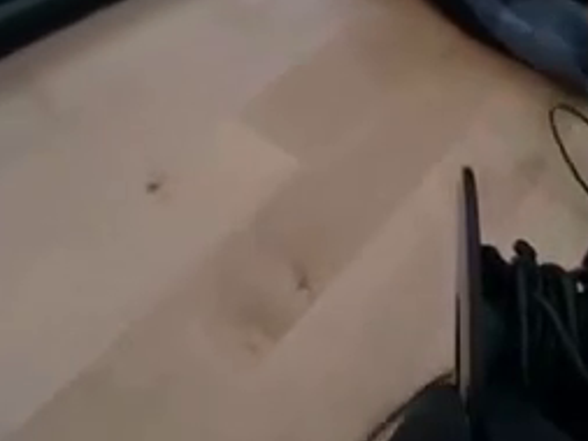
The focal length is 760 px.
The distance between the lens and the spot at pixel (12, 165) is 0.31 m.
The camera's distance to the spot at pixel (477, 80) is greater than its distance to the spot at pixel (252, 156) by 0.08 m.
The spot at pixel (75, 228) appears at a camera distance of 0.29 m.
